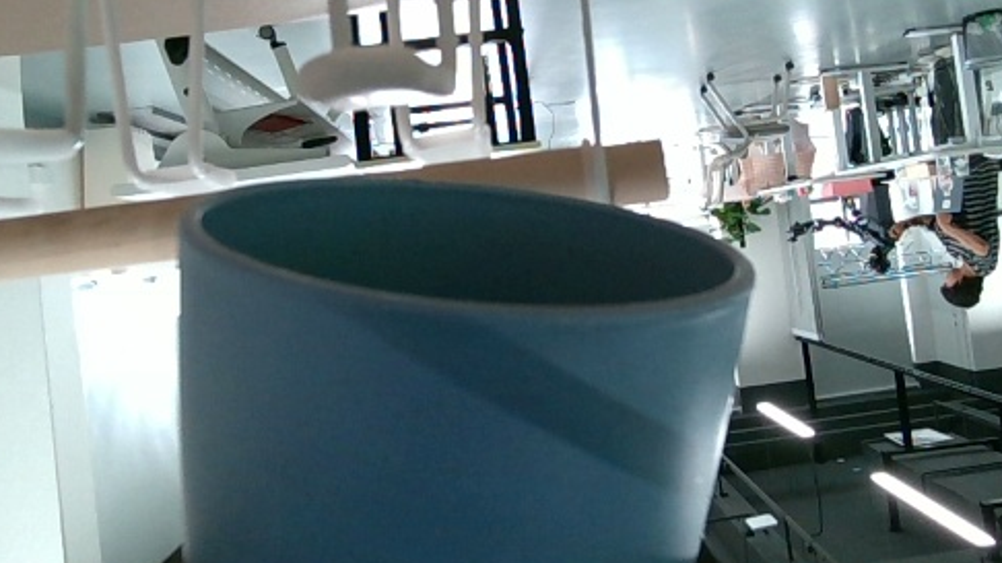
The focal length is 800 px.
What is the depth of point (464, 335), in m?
0.072
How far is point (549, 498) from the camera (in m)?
0.078
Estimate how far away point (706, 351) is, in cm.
8.4
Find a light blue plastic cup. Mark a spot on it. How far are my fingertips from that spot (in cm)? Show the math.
Where the fingertips would meet: pixel (457, 507), depth ≈ 16.4 cm
Light blue plastic cup: pixel (456, 392), depth ≈ 7.3 cm
Forward = object depth - fingertip depth = 7.3 - 16.4 = -9.1 cm
Right of the fingertips ≈ 0.6 cm
Down from the fingertips ≈ -4.5 cm
Total distance = √(forward² + right² + down²) = √((-9.1)² + 0.6² + (-4.5)²) = 10.2 cm
